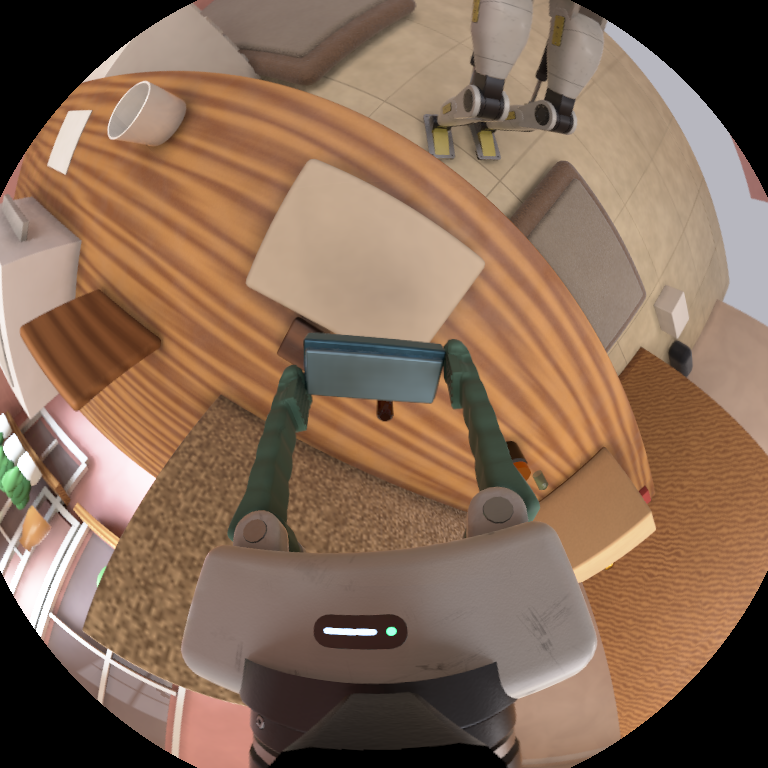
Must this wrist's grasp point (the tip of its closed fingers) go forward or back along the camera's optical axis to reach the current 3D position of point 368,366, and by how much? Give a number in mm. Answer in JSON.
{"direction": "back", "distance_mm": 21}

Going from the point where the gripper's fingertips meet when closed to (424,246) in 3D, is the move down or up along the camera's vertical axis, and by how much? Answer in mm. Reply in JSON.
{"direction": "up", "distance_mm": 130}

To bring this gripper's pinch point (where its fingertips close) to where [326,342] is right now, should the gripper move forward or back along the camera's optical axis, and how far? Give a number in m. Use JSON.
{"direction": "back", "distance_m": 0.025}

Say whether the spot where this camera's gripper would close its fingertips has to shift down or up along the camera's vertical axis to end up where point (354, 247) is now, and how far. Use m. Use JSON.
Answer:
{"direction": "up", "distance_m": 0.128}

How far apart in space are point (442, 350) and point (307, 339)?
84 mm

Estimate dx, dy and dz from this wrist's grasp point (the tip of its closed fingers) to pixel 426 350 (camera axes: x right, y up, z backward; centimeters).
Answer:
(3.3, 1.4, 1.9)

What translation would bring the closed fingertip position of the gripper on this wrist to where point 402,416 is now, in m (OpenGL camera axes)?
(0.035, -0.057, -0.212)

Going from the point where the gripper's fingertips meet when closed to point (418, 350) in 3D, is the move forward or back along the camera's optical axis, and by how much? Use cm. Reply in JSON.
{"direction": "back", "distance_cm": 2.0}

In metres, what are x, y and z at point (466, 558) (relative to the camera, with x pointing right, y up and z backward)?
(0.018, -0.038, -0.045)

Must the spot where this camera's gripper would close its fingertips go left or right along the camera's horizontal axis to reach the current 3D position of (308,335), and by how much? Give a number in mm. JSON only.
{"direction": "left", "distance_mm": 41}

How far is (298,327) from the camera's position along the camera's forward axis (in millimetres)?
302

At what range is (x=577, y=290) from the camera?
0.88m

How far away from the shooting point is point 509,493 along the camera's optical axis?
0.07m

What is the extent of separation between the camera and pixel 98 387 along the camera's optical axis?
18.3 centimetres

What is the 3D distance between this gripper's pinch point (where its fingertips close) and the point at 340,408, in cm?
21.6

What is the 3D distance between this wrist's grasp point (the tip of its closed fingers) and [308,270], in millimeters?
145

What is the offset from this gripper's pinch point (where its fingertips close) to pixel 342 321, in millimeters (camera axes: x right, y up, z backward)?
(-38, 60, -92)

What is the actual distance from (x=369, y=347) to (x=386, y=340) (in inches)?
0.53

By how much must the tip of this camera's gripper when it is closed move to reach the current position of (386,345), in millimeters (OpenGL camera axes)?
(8, 16, 21)
